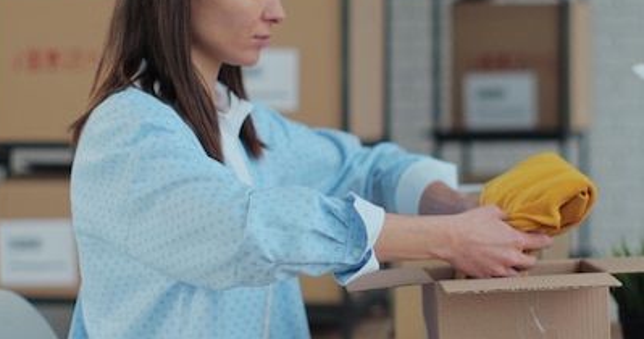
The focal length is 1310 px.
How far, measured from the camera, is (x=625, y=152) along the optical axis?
5.44 m

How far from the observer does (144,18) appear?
1.72 meters

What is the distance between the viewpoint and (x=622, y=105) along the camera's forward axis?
5433 millimetres

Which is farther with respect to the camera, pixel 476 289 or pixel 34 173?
pixel 34 173

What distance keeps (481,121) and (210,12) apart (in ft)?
7.94

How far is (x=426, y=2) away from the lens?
5.53 m

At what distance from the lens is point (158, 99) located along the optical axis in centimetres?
169

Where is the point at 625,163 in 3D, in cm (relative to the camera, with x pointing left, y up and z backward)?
(-126, 2, -543)

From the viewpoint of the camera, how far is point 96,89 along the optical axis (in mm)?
1729

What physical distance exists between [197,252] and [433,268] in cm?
33

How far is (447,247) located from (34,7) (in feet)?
6.66

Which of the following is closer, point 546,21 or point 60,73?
point 60,73

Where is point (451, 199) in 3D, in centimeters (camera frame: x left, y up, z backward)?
(-20, -5, -198)

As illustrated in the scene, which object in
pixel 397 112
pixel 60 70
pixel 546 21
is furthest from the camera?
pixel 397 112

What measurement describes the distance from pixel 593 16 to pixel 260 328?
12.8 ft

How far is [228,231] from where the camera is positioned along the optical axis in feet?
4.81

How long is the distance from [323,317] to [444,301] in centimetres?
178

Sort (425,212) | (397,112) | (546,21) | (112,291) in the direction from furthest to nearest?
(397,112), (546,21), (425,212), (112,291)

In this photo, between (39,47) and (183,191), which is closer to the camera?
(183,191)

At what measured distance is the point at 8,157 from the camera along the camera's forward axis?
12.1 feet

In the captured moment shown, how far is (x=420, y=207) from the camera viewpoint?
80.1 inches

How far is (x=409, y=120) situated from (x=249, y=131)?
11.9ft

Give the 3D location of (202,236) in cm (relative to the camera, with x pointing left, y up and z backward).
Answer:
(14, -8, -149)
